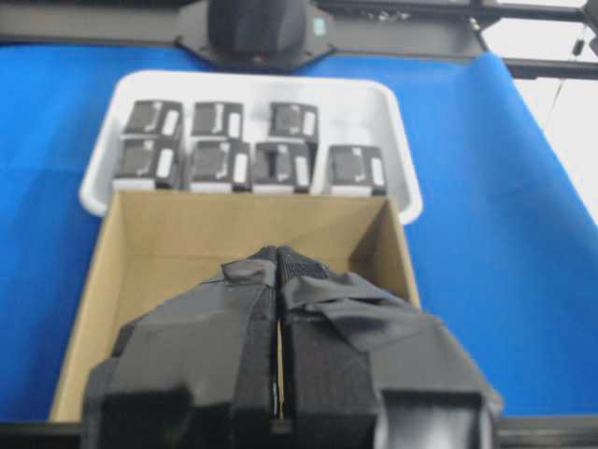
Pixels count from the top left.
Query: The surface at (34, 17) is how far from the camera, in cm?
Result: 69.7 centimetres
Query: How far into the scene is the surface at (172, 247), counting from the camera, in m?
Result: 0.454 metres
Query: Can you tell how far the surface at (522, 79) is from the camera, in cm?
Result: 71.8 centimetres
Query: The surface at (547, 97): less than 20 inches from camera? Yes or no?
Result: no
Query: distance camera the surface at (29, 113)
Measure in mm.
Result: 583 millimetres
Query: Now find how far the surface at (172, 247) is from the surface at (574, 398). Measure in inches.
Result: 11.8 inches
